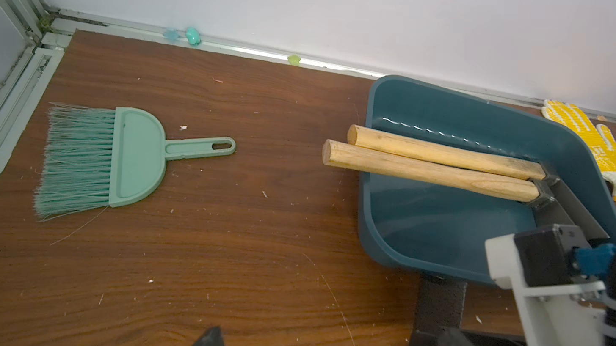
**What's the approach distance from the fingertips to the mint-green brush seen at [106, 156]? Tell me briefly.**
9.0 in ahead.

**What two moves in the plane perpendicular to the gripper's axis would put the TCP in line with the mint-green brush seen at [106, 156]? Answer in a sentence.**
Go 9.7 in to the left and 1.5 in down.

